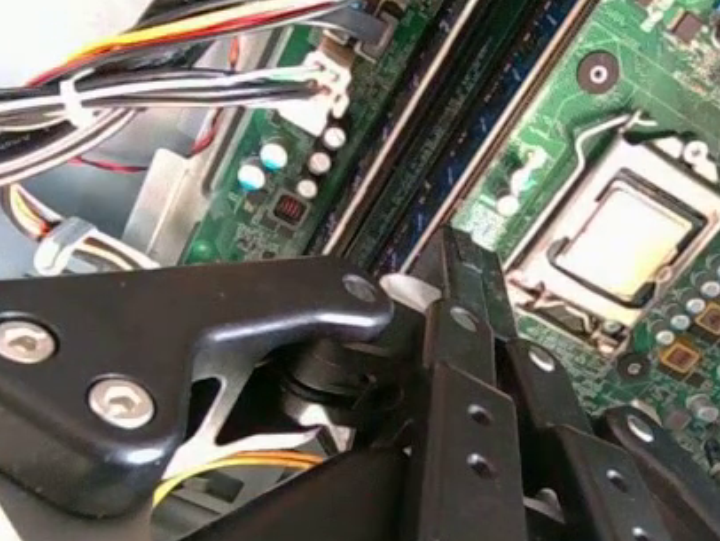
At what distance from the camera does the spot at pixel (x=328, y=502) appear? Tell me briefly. The range from the camera to the spot at pixel (x=328, y=502) is 7.7 cm.
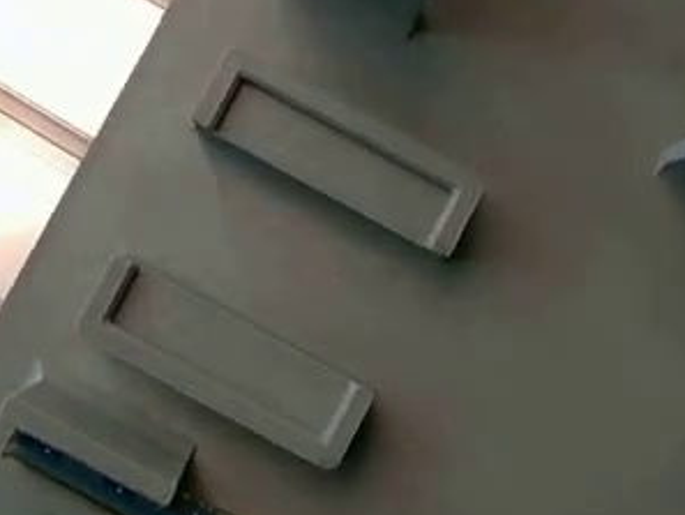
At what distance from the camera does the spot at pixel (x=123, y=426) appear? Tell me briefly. The range from the camera to the spot at pixel (x=123, y=426) is 18.2 cm.
